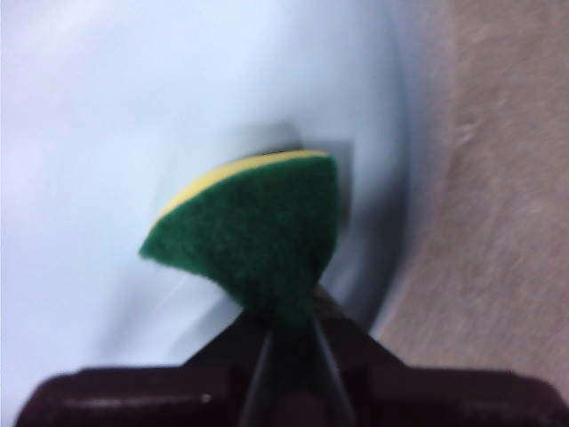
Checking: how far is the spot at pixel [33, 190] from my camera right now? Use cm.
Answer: 13.8 cm.
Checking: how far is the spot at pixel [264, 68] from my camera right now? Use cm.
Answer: 13.9 cm.
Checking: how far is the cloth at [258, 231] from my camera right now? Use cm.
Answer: 11.2 cm.
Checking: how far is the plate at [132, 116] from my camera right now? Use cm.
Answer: 14.1 cm.
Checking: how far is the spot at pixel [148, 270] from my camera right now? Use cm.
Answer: 14.5 cm.
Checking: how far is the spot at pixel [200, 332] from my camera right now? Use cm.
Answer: 14.0 cm.
